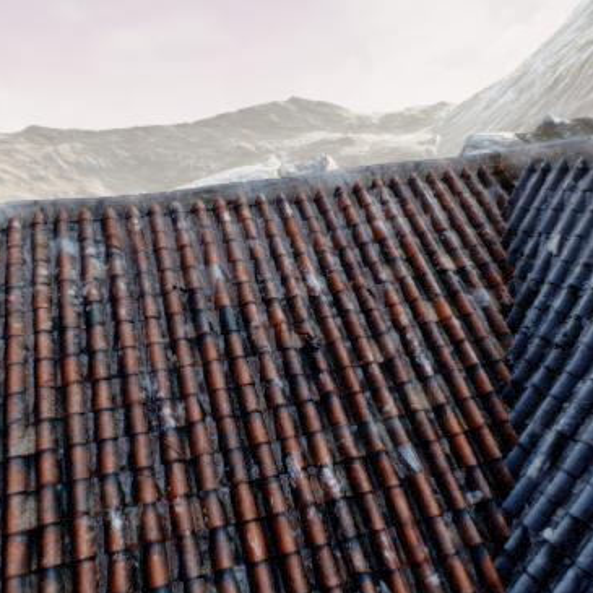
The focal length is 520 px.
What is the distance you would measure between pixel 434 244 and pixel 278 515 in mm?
2622

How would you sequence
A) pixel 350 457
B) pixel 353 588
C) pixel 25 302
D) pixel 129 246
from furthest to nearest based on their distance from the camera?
pixel 129 246 → pixel 25 302 → pixel 350 457 → pixel 353 588

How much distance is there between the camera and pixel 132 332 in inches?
144

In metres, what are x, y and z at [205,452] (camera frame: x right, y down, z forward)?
(-0.58, 0.98, 3.21)

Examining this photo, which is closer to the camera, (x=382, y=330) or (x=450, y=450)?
(x=450, y=450)

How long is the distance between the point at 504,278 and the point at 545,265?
38 centimetres

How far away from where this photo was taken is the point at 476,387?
12.6 feet

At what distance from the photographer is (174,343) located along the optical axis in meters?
3.64

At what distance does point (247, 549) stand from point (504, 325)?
254cm

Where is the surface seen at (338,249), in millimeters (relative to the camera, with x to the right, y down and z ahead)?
(339, -389, 4433)

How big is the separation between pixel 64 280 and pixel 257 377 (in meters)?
1.62

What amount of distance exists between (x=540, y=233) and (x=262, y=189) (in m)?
2.32

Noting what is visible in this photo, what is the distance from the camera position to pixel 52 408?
3226 millimetres

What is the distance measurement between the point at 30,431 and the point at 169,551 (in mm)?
1162

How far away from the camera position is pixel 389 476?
10.9ft

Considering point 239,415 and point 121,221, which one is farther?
point 121,221

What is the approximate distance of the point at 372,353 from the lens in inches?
153

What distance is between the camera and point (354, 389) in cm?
364

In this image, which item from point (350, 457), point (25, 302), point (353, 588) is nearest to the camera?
point (353, 588)

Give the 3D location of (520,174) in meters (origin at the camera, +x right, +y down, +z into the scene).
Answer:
(2.07, -1.13, 5.07)

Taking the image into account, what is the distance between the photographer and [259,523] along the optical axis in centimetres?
304

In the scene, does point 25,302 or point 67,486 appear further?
point 25,302

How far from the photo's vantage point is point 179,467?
3138mm
